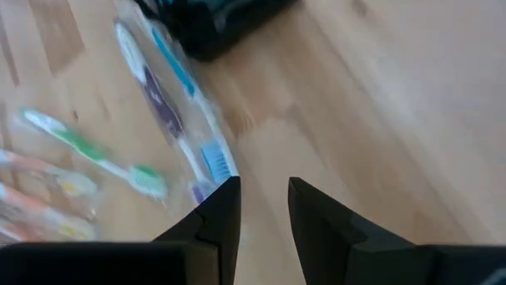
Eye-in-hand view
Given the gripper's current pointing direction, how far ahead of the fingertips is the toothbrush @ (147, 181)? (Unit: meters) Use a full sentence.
Projected onto the approach axis, the distance from the fingertips to the toothbrush @ (147, 181) comes to 0.078 metres.
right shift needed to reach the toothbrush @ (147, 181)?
no
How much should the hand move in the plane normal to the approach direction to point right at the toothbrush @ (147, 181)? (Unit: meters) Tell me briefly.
Shift 0.077 metres left and 0.041 metres down.
